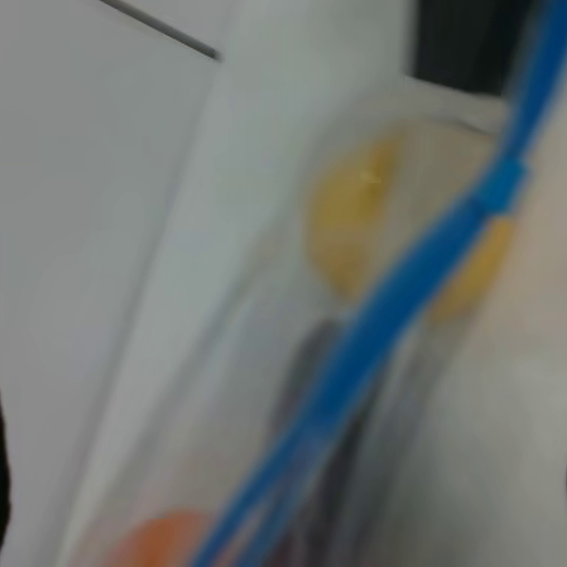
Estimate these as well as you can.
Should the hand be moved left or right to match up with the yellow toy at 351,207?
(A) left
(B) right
B
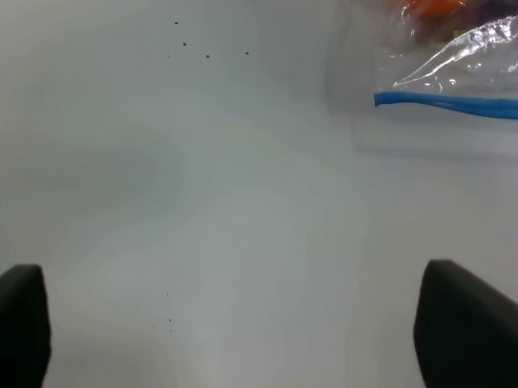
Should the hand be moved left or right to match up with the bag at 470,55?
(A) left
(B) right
B
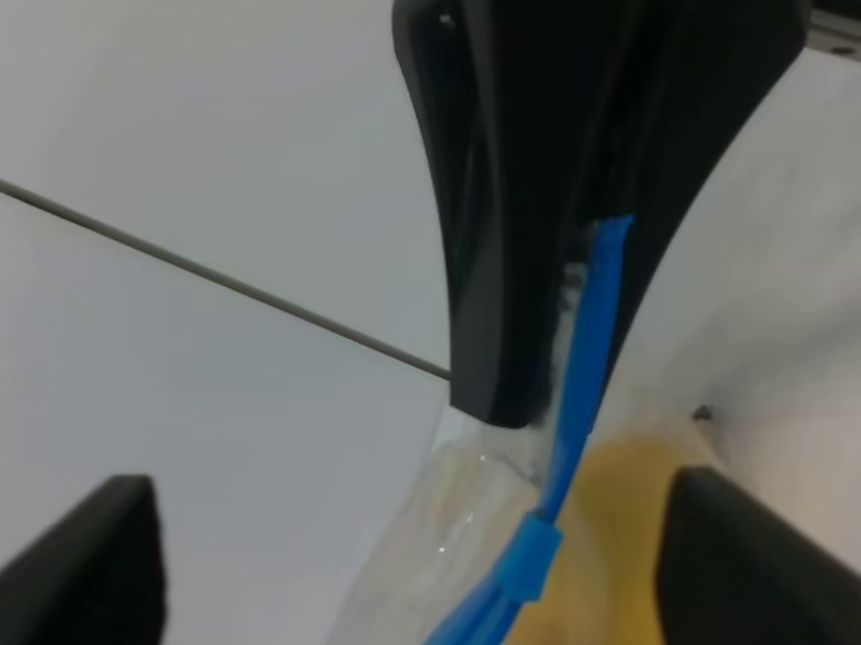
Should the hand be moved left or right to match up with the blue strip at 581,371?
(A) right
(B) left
A
